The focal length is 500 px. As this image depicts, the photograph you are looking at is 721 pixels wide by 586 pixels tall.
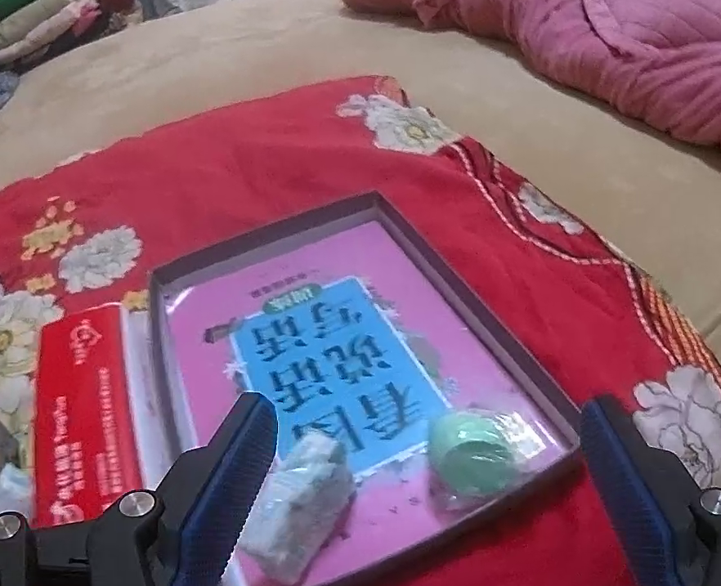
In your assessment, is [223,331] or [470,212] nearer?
[223,331]

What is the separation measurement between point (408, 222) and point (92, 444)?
0.297 meters

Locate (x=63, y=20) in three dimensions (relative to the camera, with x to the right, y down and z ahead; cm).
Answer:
(-116.7, -98.3, 145.8)

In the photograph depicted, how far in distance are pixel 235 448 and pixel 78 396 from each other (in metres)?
0.215

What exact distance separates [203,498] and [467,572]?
8.16 inches

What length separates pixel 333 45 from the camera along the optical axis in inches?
37.55

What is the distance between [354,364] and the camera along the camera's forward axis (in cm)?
35.7

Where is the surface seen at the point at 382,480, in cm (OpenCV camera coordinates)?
(1.1, 11.3, 28.9)

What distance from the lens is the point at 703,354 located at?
0.977 ft

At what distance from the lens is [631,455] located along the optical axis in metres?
0.085

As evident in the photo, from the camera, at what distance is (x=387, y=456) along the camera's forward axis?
300 mm

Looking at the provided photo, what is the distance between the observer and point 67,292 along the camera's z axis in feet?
1.555

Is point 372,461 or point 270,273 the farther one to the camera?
point 270,273

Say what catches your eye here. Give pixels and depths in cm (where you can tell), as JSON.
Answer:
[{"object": "clear bag", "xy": [472, 456]}, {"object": "bed", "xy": [297, 35], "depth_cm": 104.9}]

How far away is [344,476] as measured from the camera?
0.256m

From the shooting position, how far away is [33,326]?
0.441 metres

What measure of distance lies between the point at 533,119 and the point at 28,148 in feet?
3.041

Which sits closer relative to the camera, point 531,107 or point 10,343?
point 10,343
